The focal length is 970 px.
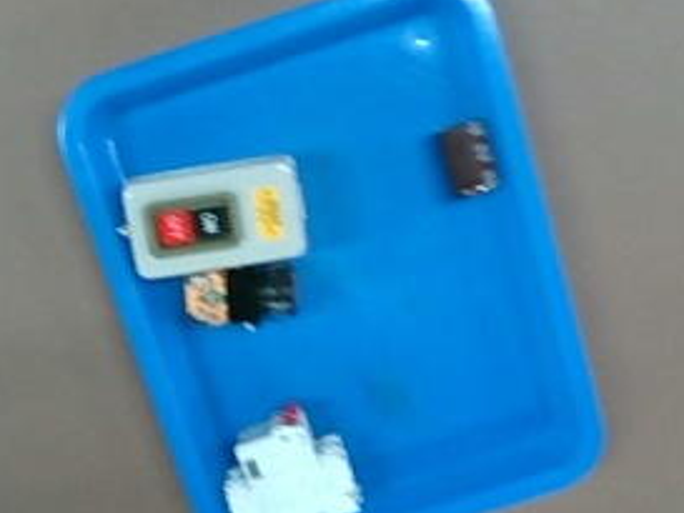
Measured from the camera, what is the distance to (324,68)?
600 mm

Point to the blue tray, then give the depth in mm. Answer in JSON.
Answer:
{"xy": [499, 344], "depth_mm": 632}

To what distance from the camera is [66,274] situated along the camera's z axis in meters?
0.613

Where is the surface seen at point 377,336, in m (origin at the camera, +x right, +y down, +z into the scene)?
(0.022, 0.052, 0.627)

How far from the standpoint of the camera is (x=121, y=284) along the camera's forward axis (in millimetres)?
584

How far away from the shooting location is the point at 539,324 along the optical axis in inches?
24.29

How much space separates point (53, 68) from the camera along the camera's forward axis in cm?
59.3

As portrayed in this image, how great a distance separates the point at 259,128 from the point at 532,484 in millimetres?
283

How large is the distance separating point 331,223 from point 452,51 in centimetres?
12.7

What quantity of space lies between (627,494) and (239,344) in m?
0.281

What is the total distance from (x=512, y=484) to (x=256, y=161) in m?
0.261

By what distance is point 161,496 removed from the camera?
638 millimetres

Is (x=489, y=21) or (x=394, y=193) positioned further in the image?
(x=394, y=193)

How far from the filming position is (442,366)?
0.632m

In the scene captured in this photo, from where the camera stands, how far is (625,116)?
0.615 meters

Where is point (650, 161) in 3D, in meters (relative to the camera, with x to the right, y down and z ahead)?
(0.192, -0.059, 0.620)

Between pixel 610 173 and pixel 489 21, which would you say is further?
pixel 610 173
